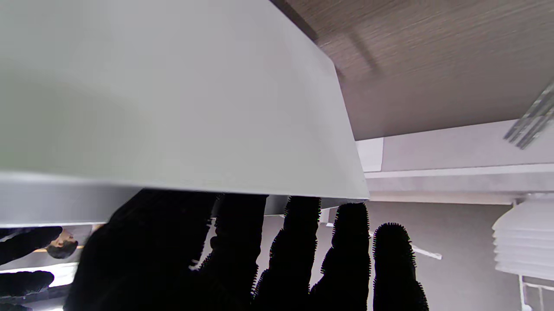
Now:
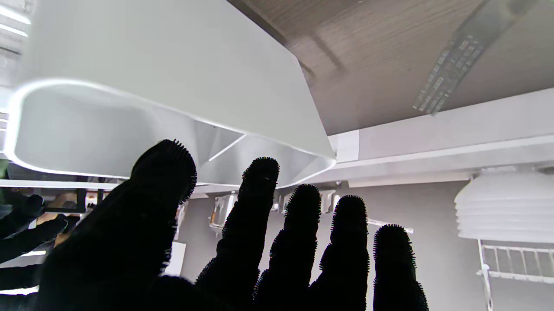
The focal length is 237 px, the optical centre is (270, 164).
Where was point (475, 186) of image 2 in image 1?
[517, 213]
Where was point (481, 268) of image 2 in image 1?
[522, 309]
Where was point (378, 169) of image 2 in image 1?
[403, 184]
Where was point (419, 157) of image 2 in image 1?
[453, 174]
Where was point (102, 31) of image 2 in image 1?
moved
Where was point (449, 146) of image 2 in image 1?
[490, 164]
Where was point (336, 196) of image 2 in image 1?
hidden
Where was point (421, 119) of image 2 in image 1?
[458, 131]
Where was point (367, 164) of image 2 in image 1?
[391, 177]
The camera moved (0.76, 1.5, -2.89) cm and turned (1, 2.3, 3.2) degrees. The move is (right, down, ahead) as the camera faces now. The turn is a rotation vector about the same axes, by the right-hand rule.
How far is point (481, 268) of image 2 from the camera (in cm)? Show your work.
Match in image 1: (522, 309)
Lens distortion: too large to triangulate
Depth by eye ≈ 26.3 cm
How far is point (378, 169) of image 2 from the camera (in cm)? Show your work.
Match in image 1: (403, 184)
Lens distortion: small
Corrected for the turn = (403, 184) rotated by (-1, -2.3, -3.2) degrees = (392, 181)
Disparity in x = 392 - 378 = 14 px
Pixels from centre = 392 - 270 = 122 px
Depth = (focal length · move right - pixels from centre · move ahead) / disparity = (237 · 0.76 - 122 · (-2.89)) / 14 = (180.12 - (-352.58)) / 14 = 532.7 / 14 = 38.1 cm
